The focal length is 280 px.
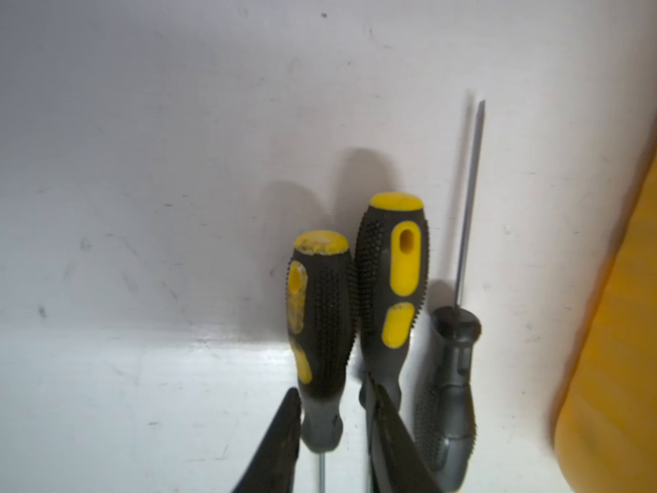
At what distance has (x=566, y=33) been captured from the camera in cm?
9.8

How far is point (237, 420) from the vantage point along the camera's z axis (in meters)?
0.12

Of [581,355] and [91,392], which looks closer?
[91,392]

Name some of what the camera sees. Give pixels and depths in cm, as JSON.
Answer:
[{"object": "white table", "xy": [113, 171], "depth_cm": 9.4}, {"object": "worn black-and-yellow rubber-handled screwdriver", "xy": [319, 324], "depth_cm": 8.9}]

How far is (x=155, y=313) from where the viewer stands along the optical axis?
0.11 metres

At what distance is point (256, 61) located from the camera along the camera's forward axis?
0.297 feet

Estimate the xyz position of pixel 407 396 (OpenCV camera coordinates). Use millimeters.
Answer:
(37, 65, 129)

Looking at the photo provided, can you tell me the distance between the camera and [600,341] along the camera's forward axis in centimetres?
12.2

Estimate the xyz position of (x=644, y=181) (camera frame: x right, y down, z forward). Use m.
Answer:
(0.135, -0.026, 0.114)

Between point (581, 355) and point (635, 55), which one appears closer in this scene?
point (635, 55)

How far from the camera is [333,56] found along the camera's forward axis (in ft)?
0.30

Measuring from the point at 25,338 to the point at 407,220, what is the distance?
14.2 cm

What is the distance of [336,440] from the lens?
112 mm

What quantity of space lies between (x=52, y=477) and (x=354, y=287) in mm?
147

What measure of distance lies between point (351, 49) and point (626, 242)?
0.14m

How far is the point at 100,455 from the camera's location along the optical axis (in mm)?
118

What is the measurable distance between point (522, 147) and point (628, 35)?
5.4 centimetres
